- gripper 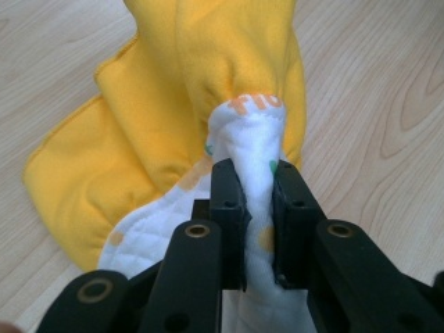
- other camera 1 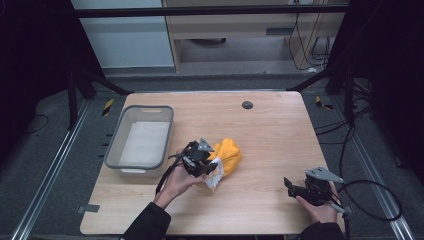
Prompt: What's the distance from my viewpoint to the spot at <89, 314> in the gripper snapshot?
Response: 2.0 inches

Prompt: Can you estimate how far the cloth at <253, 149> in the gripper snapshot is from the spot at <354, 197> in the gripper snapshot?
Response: 5.0 inches

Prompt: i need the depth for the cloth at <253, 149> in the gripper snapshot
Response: 3.3 inches

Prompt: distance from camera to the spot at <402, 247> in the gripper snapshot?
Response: 7.0 inches

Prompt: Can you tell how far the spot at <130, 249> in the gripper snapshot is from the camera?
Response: 4.7 inches

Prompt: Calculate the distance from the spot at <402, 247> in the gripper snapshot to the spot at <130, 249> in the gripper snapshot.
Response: 6.1 inches

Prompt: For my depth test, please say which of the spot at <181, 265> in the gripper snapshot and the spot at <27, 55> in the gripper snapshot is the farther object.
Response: the spot at <27, 55> in the gripper snapshot

